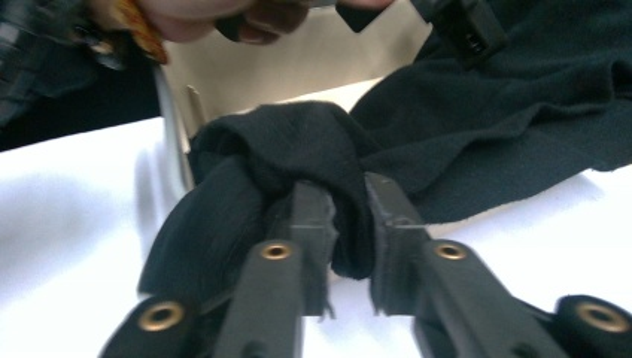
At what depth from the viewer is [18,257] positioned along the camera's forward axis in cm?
19.6

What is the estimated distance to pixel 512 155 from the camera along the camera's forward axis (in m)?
0.145

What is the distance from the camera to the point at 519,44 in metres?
0.215

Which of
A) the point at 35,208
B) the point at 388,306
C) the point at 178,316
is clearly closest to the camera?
the point at 178,316

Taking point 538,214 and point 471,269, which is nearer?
point 471,269

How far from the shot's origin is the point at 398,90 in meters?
0.233

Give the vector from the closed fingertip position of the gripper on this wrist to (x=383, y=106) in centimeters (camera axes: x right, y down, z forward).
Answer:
(3.9, -5.7, 11.5)

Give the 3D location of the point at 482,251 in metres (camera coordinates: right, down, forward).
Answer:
(0.105, 0.046, 0.203)

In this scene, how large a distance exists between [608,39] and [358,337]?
22.5 cm

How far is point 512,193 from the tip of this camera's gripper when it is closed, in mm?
79

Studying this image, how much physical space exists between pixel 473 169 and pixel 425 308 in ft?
0.304

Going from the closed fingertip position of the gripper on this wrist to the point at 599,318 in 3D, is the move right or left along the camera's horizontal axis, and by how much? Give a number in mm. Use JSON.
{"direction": "right", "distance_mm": 39}

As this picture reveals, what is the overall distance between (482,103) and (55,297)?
0.900 feet

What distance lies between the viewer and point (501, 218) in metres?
0.220

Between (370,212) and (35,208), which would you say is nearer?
(370,212)

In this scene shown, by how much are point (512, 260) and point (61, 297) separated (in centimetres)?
26.5

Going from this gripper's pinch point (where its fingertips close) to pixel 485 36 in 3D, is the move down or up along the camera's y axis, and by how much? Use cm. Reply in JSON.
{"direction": "up", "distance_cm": 7.6}

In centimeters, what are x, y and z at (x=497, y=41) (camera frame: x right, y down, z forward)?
(9.0, -6.8, 15.9)

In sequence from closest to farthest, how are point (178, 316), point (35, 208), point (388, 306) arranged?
point (178, 316) < point (388, 306) < point (35, 208)

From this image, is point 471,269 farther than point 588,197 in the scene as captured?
No

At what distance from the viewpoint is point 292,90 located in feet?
0.971

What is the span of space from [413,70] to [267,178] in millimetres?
182

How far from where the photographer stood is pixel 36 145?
0.853 ft

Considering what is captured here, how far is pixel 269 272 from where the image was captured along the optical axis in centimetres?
6.4

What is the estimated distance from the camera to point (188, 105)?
0.250 meters

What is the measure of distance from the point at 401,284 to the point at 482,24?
13.7 centimetres

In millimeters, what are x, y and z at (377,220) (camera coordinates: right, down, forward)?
(17, 11, 86)
